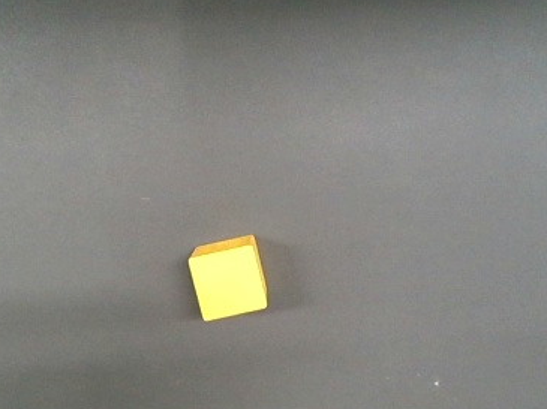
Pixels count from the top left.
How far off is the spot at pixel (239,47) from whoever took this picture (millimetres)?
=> 464
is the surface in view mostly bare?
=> Yes, it's mostly bare.
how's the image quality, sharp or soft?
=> It's a bit soft and grainy, with low detail.
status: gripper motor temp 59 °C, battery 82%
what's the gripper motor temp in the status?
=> 59 °C
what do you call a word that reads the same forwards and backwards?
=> It's called a palindrome.
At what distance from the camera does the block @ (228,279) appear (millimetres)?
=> 424
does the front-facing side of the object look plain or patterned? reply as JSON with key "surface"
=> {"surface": "plain"}
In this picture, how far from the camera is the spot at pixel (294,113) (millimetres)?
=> 470
